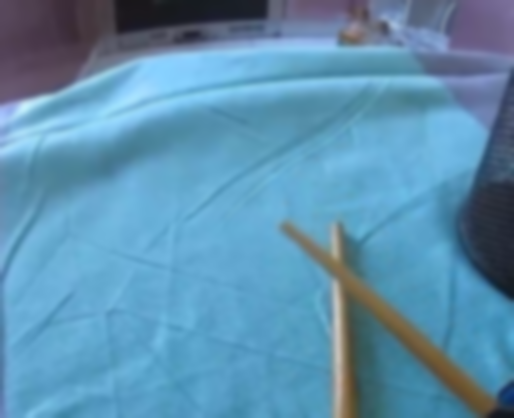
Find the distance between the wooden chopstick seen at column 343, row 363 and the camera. 122 millimeters
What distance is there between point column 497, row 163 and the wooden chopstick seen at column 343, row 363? 85 millimeters
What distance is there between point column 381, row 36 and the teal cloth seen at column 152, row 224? 1643 millimeters
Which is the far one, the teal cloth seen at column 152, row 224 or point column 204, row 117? point column 204, row 117
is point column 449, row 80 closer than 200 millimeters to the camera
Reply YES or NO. NO
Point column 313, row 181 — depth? 191 millimeters
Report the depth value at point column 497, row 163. 144 millimeters
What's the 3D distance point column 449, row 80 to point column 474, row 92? 17 millimeters
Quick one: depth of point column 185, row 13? 2135 millimeters
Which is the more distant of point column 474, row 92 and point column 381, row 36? point column 381, row 36
